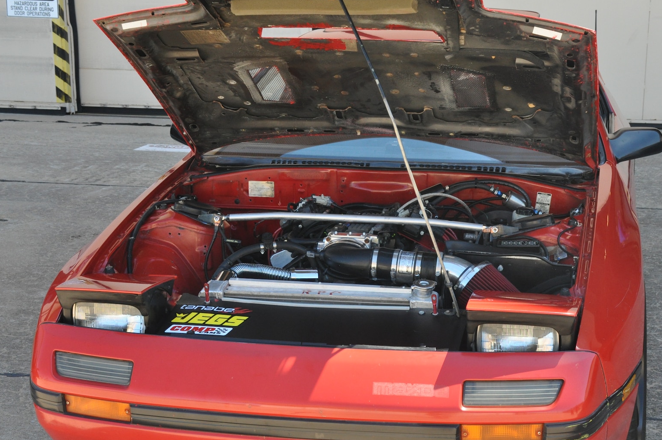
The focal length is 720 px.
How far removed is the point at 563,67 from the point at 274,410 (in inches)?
57.1

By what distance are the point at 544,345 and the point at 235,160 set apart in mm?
1751

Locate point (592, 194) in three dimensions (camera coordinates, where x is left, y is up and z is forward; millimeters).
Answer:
(-977, 95, 2663)

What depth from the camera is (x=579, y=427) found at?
5.80 feet

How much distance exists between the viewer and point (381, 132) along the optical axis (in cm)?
309

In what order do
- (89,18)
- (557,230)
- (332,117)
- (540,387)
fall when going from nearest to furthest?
(540,387)
(557,230)
(332,117)
(89,18)

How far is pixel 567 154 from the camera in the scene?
9.42ft

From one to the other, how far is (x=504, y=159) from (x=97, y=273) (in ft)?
5.36

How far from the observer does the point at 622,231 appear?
2444 millimetres

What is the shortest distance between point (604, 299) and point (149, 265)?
1640 millimetres

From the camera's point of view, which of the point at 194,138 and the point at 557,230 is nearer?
the point at 557,230

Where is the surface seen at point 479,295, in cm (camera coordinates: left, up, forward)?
(-41, -21, 199)

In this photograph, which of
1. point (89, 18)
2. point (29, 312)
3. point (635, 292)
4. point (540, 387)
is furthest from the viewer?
point (89, 18)

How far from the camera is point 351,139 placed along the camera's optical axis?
3140mm

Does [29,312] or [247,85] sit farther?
[29,312]

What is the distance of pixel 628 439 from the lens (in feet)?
7.14

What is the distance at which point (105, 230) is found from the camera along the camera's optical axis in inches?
107

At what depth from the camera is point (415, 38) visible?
249 cm

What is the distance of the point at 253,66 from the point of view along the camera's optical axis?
2.82 meters

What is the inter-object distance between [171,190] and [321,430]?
158cm

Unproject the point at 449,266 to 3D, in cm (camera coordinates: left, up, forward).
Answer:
(-40, -16, 245)

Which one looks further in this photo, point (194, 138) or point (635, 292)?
point (194, 138)

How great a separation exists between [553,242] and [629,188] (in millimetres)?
692
